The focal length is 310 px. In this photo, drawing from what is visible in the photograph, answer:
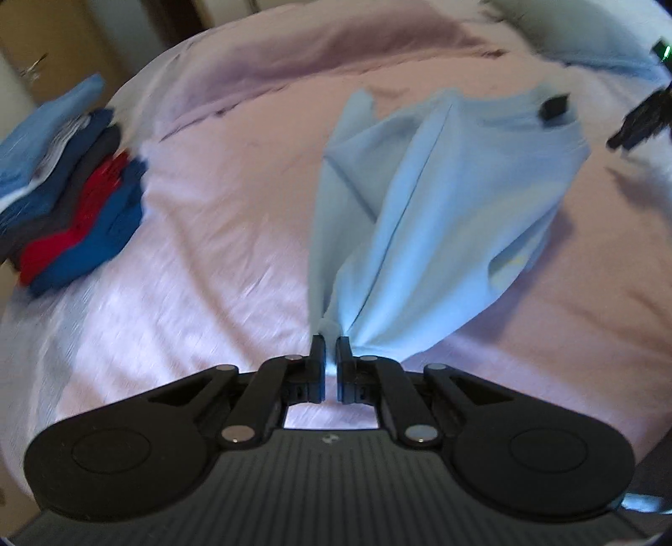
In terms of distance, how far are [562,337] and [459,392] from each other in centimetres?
24.9

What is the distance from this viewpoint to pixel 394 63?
51.2cm

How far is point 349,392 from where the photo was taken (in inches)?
4.04

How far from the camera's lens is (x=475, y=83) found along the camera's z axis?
1.426 ft

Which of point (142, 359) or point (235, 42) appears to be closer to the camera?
point (142, 359)

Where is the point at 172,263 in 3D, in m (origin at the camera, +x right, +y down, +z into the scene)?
(-0.202, -0.012, 0.366)

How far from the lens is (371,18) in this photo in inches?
18.60

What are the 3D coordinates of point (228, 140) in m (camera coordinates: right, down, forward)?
(-0.173, -0.227, 0.481)

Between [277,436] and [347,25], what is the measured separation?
67.6 cm

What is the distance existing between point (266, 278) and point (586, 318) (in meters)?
0.344

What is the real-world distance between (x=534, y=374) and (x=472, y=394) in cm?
21.7

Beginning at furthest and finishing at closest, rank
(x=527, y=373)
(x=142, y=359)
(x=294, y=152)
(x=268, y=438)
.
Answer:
(x=294, y=152)
(x=142, y=359)
(x=527, y=373)
(x=268, y=438)

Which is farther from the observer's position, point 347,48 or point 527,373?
point 347,48

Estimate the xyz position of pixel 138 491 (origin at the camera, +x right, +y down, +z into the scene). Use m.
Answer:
(-0.035, 0.040, 0.038)

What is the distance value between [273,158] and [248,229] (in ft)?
0.420

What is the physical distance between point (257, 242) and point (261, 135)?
0.215 m

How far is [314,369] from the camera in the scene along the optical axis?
0.106 m

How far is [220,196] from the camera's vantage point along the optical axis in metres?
0.417

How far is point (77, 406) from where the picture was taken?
270 millimetres

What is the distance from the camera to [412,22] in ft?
1.544

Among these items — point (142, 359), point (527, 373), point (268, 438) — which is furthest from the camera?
point (142, 359)

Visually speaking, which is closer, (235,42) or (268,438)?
(268,438)

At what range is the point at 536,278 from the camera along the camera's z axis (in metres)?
0.267
